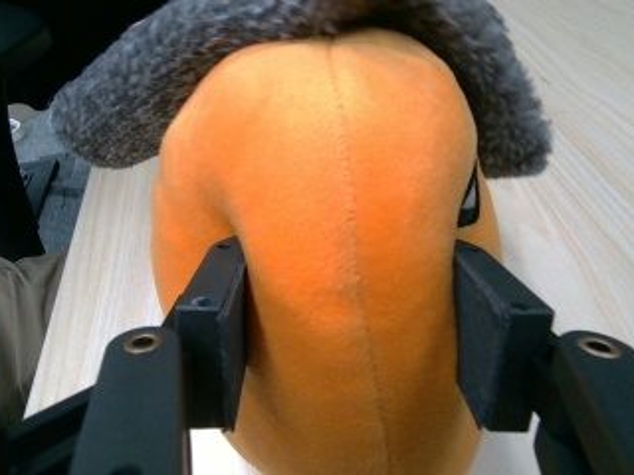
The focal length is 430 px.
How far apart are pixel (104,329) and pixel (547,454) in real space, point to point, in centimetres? 19.2 centimetres
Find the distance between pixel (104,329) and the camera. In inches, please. 7.9 inches
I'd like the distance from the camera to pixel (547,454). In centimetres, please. 6.8 centimetres
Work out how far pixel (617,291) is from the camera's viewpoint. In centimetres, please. 20.9 centimetres
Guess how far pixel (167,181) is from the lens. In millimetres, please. 120 millimetres
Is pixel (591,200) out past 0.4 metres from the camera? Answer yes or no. no
